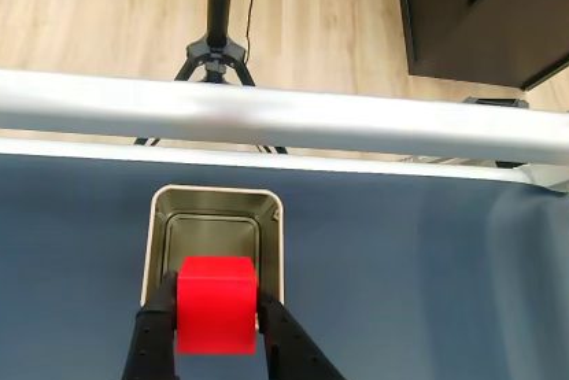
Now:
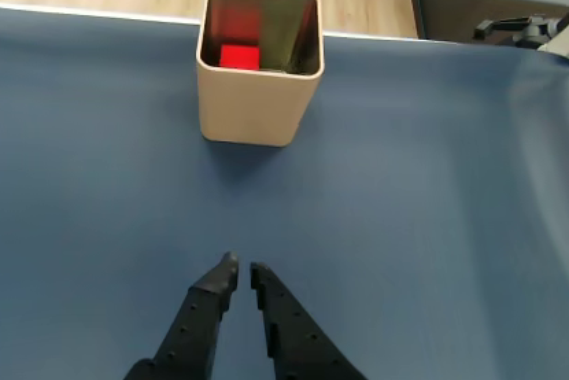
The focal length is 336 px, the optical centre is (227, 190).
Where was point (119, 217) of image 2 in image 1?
[82, 309]
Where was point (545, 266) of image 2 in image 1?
[494, 338]
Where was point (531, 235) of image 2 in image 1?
[488, 304]
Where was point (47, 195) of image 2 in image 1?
[4, 288]
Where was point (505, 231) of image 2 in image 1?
[464, 301]
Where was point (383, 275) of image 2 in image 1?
[340, 356]
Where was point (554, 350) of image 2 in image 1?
out of view
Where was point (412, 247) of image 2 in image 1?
[371, 325]
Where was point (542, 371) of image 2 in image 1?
out of view
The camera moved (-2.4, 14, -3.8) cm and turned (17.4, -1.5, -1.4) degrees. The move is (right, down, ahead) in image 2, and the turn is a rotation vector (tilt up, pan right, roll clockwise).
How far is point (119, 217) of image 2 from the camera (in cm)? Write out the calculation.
In image 1: (82, 309)
Lens distortion: small
With the camera's turn undone = (82, 309) rotated by (-17.4, 1.5, 1.4) degrees = (63, 435)
Parallax in y = 435 − 217 = 218 px
Pixels from centre = 435 − 190 = 245 px
Depth = (focal length × move down − pixels from centre × move ahead) ÷ parallax = (336 × 14 − 245 × (-3.8)) ÷ 218 = (4704 − (-931)) ÷ 218 = 5635 ÷ 218 = 25.8 cm
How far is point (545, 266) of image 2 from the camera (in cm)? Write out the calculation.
In image 1: (494, 338)
Lens distortion: small
With the camera's turn undone = (494, 338) rotated by (-17.4, 1.5, 1.4) degrees = (565, 499)
Parallax in y = 499 − 266 = 233 px
Pixels from centre = 499 − 190 = 309 px
Depth = (focal length × move down − pixels from centre × move ahead) ÷ parallax = (336 × 14 − 309 × (-3.8)) ÷ 233 = (4704 − (-1174.2)) ÷ 233 = 5878.2 ÷ 233 = 25.2 cm
